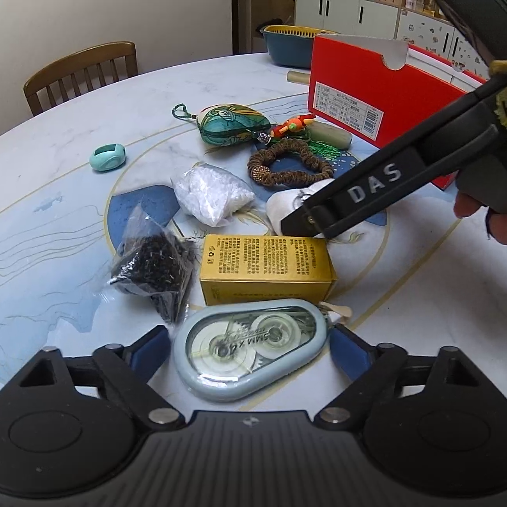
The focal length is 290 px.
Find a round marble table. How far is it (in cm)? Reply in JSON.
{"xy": [19, 233], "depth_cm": 21.5}
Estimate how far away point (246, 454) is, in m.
0.048
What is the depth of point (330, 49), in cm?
26.3
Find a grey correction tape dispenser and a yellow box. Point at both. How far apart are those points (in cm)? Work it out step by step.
Grey correction tape dispenser: pixel (249, 349), depth ~ 14.2 cm
Yellow box: pixel (264, 268), depth ~ 15.5 cm
Difference across the image ~ 4.1 cm
Depth difference = 15.5 - 14.2 = 1.3 cm
Straight-line distance = sqrt(difference across the image**2 + depth difference**2) = sqrt(4.1**2 + 1.3**2) = 4.3 cm
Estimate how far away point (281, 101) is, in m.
0.370
